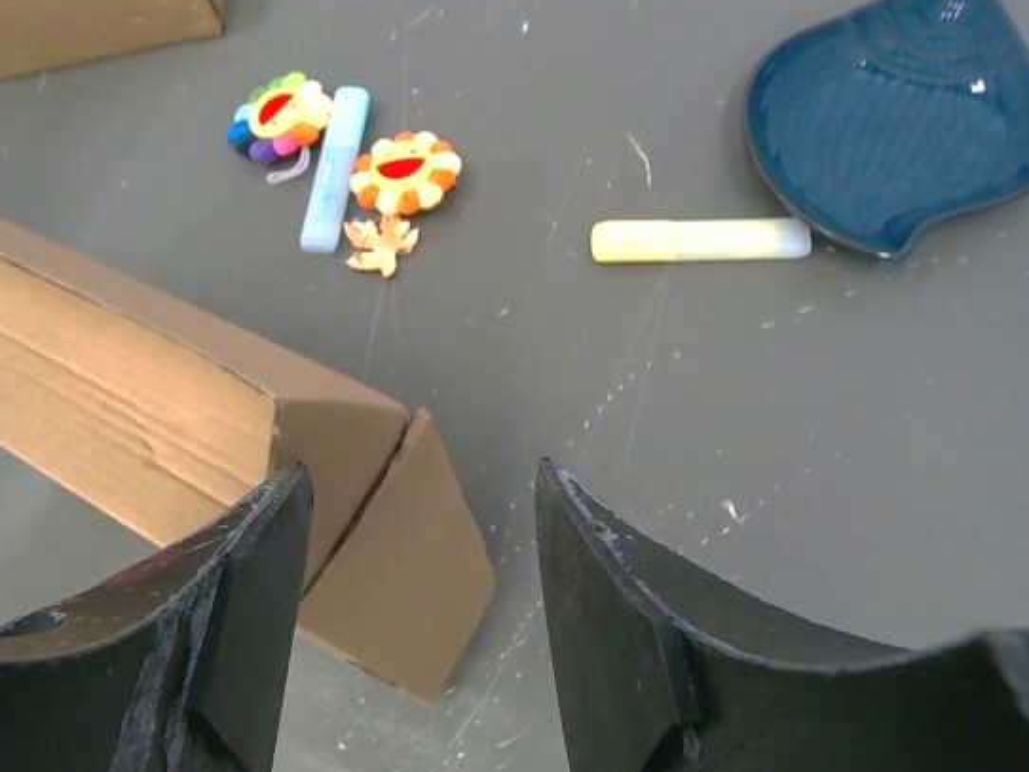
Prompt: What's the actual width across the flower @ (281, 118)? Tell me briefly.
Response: My estimate is 0.068 meters.

